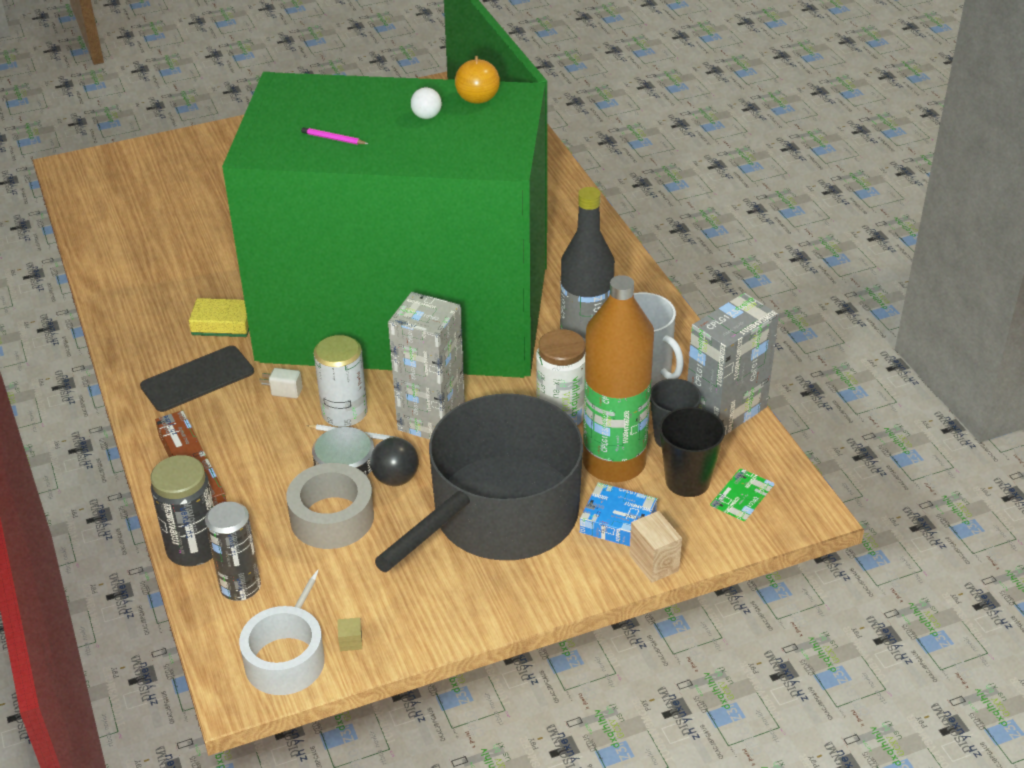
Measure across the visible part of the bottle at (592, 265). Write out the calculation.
Physical size ≈ 7.4 cm
Endpoints: (561, 265), (614, 266)
Size in the image = √((614 − 561)² + (266 − 265)²) = 53 px
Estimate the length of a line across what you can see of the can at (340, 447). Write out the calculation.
Physical size ≈ 8.1 cm
Endpoints: (314, 443), (370, 453)
Size in the image = √((370 − 314)² + (453 − 443)²) = 57 px
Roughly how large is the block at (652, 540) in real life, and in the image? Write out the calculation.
Physical size ≈ 8.1 cm
Endpoints: (643, 517), (667, 575)
Size in the image = √((667 − 643)² + (575 − 517)²) = 63 px
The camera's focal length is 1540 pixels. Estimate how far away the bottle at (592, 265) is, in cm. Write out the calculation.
Distance = focal length × physical size ÷ size in the image = 1540 × 7.4 ÷ 53 = 215.0 cm
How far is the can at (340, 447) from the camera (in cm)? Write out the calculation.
Distance = focal length × physical size ÷ size in the image = 1540 × 8.1 ÷ 57 = 218.8 cm
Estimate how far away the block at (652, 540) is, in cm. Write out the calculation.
Distance = focal length × physical size ÷ size in the image = 1540 × 8.1 ÷ 63 = 198.0 cm
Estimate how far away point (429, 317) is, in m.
2.054
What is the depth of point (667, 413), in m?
2.057
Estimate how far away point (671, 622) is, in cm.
309.4
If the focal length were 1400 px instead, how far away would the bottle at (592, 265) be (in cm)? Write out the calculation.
Distance = focal length × physical size ÷ size in the image = 1400 × 7.4 ÷ 53 = 195.5 cm
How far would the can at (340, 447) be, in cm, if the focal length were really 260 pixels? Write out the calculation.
Distance = focal length × physical size ÷ size in the image = 260 × 8.1 ÷ 57 = 36.9 cm
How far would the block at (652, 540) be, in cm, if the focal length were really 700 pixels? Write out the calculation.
Distance = focal length × physical size ÷ size in the image = 700 × 8.1 ÷ 63 = 90.0 cm
